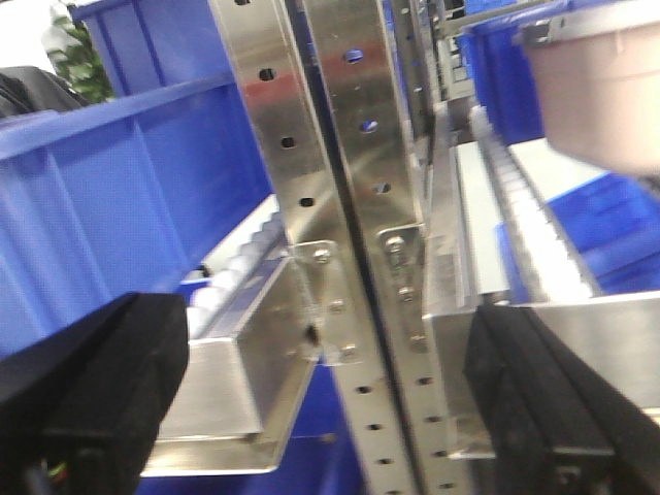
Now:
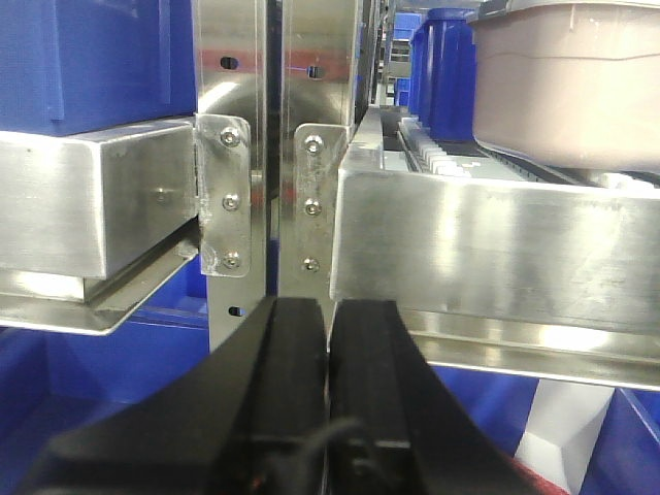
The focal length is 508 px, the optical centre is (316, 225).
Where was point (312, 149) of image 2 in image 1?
[395, 249]
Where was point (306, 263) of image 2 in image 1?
[414, 339]
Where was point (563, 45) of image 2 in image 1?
[616, 67]
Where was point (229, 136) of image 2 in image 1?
[322, 257]
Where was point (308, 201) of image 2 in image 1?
[404, 289]
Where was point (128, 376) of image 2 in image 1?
hidden
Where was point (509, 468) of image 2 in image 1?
on the gripper
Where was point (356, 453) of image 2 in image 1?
on the gripper
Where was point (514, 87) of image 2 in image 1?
[576, 106]
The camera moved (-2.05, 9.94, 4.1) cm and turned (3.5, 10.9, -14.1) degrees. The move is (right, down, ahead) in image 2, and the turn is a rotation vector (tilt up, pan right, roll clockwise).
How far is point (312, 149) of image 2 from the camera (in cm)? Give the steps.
Same point in image 1: (395, 249)
Lens distortion: small
Corrected for the turn = (395, 249) rotated by (-3.5, -10.9, 14.1) degrees = (287, 286)
Parallax in y = 286 - 149 = 137 px
Pixels from centre = 286 - 225 = 61 px
Depth = (focal length × move down - pixels from centre × move ahead) / parallax = (508 × 9.94 - 61 × 4.1) / 137 = (5049.52 - 250.1) / 137 = 4799.42 / 137 = 35.0 cm
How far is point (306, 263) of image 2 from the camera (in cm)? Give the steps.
Same point in image 1: (414, 339)
Lens distortion: small
Corrected for the turn = (414, 339) rotated by (-3.5, -10.9, 14.1) degrees = (283, 379)
Parallax in y = 379 - 263 = 116 px
Pixels from centre = 379 - 225 = 154 px
Depth = (focal length × move down - pixels from centre × move ahead) / parallax = (508 × 9.94 - 154 × 4.1) / 116 = (5049.52 - 631.4) / 116 = 4418.12 / 116 = 38.1 cm
